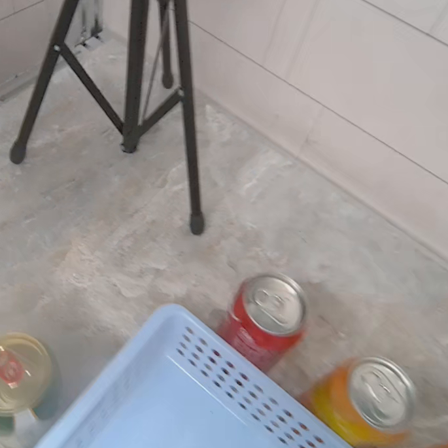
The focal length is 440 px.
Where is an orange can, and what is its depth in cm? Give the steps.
Location: (361, 397)
Opposite edges: (338, 433), (400, 368)
Apparent size = sqrt((400 - 338)**2 + (433 - 368)**2) = 90 px
True size ~ 6.7 cm
Distance = focal length * true size / apparent size = 440 * 6.7 / 90 = 32.8 cm
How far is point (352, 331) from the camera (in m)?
0.489
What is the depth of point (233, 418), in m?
0.423
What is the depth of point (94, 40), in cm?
68.8
